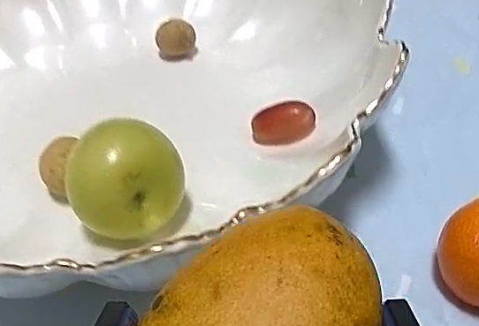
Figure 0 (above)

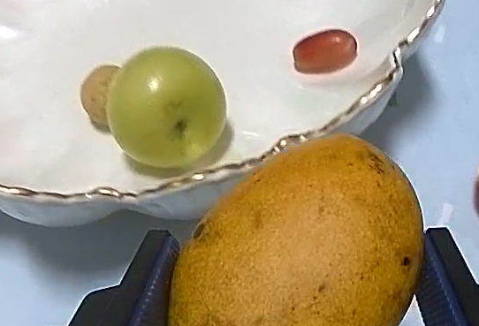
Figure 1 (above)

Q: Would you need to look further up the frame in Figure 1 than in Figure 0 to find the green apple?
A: yes
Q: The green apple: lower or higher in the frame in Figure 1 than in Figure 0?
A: higher
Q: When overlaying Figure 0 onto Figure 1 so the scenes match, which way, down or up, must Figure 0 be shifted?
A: up
